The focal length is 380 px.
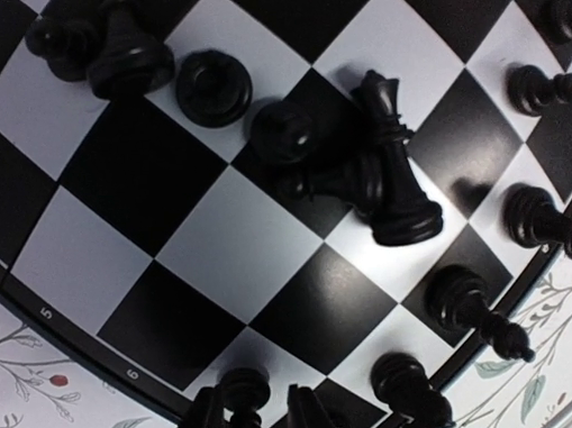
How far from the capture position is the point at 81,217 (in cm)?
8.9

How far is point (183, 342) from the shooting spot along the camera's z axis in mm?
102

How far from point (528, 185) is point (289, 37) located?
0.086 m

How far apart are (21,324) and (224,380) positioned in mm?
77

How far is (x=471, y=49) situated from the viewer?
94 millimetres

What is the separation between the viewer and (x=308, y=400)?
8.5cm

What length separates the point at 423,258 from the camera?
0.347 feet

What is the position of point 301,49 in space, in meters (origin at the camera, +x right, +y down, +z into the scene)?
(0.004, -0.040, 0.088)

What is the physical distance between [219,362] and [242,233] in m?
0.040

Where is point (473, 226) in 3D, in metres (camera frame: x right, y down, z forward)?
(0.056, 0.004, 0.106)

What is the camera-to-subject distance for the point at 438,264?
0.352 ft

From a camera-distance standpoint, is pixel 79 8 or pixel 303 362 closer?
pixel 79 8

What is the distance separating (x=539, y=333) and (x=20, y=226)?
0.205 m

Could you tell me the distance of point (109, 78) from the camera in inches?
2.65

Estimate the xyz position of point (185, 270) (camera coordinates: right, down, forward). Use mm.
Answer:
(-26, 15, 97)

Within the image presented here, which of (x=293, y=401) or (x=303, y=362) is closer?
(x=293, y=401)

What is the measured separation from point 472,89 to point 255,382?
10.4 cm

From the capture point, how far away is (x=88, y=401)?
121 mm

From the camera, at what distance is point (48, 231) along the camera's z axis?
0.089m

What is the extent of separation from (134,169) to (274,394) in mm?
79
